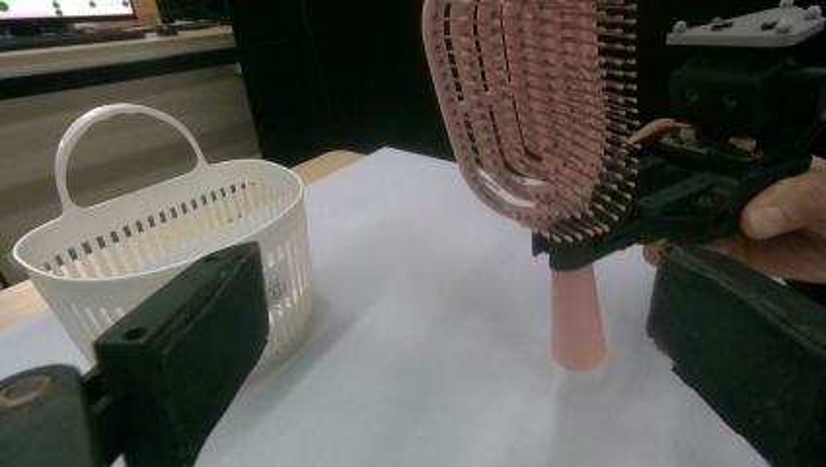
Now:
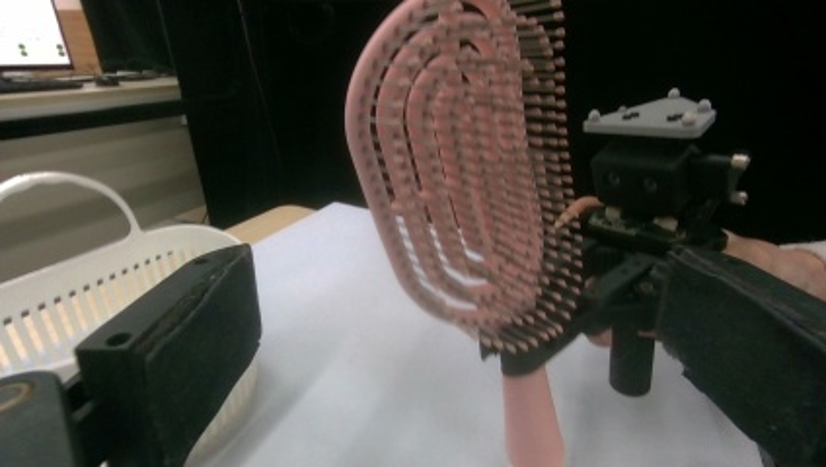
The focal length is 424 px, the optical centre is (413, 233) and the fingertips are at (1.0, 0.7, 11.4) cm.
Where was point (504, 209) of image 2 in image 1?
[565, 112]
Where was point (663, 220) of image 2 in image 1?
[740, 140]
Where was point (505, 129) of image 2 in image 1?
[574, 33]
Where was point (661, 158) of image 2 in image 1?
[747, 71]
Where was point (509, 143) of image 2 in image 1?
[577, 47]
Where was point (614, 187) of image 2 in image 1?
[691, 104]
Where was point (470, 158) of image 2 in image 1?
[535, 59]
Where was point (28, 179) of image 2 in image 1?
[108, 109]
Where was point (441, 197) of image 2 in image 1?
[504, 97]
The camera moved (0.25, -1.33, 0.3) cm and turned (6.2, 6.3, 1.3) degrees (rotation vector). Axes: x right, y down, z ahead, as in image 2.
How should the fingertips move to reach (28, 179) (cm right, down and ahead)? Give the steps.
Match in image 1: (108, 109)
Lens distortion: small
With the camera's turn undone = (108, 109) rotated by (-6.2, -6.3, -1.3) degrees = (38, 156)
Disparity in y = 156 - 179 = -23 px
Pixels from centre = 156 - 233 = -77 px
Depth = (focal length × move down - pixels from centre × move ahead) / disparity = (424 × (-1.33) - (-77) × 0.3) / (-23) = (-563.92 - (-23.1)) / (-23) = -540.82 / (-23) = 23.5 cm
Right of the camera ≈ -21.6 cm
Down from the camera ≈ -3.0 cm
Offset = (right, down, depth) - fingertips = (-21.6, -3.0, 23.5) - (1.0, 0.7, 11.4) = (-22.6, -3.7, 12.1) cm
Between the fingers? no
